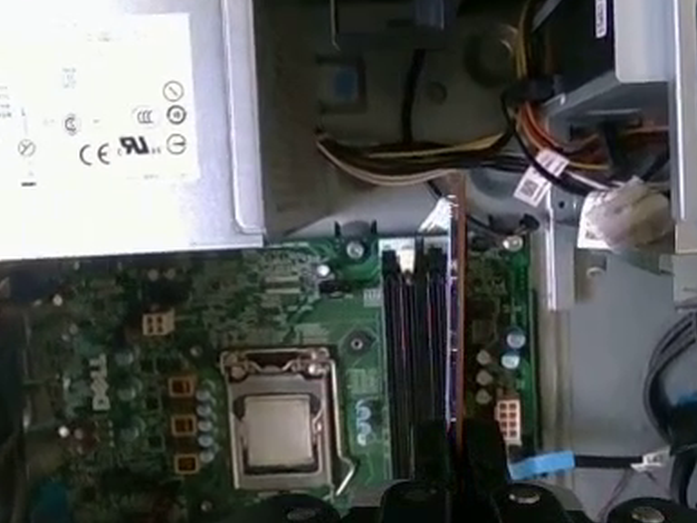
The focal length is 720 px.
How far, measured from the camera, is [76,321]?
0.344 m

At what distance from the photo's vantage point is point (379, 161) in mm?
319

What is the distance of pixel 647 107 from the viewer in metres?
0.242

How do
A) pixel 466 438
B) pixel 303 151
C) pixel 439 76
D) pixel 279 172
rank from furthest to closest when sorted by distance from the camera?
pixel 439 76, pixel 303 151, pixel 279 172, pixel 466 438

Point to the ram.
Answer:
(457, 330)

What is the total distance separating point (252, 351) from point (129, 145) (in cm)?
16.6

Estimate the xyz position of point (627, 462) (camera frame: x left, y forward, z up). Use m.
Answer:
(-0.127, 0.321, -0.092)

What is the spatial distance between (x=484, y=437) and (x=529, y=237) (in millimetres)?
197

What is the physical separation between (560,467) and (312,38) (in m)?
0.226

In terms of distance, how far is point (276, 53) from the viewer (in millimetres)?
215

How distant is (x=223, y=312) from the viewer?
0.338 meters

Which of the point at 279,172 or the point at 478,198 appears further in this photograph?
the point at 478,198

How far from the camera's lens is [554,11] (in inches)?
9.47

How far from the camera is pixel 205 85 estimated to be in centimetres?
18.4

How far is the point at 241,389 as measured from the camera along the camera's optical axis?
337 mm

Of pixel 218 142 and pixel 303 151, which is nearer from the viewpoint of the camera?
pixel 218 142

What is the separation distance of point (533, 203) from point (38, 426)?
0.824ft

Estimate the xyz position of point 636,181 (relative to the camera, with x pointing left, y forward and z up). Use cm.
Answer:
(-8.8, 21.1, 2.4)
